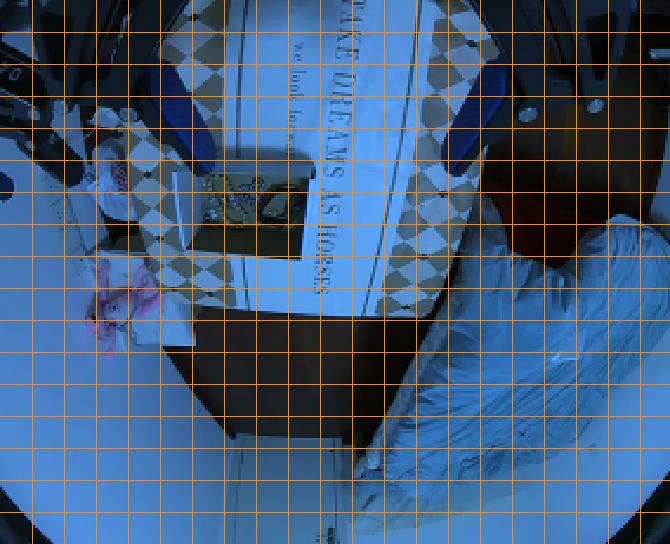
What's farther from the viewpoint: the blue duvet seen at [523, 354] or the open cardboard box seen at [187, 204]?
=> the blue duvet
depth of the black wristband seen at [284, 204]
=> 40.2cm
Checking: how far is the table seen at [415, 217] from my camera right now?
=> 42.3cm
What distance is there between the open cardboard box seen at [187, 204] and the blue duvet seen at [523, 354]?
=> 61.6cm
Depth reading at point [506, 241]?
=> 47.3cm
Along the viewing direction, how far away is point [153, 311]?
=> 88.7cm
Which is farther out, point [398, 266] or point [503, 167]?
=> point [503, 167]
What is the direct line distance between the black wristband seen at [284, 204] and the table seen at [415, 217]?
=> 20.4cm
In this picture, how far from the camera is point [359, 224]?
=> 42.9cm
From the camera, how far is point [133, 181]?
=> 35.6cm
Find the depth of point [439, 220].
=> 42.7cm
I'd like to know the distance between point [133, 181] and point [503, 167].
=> 106.7cm
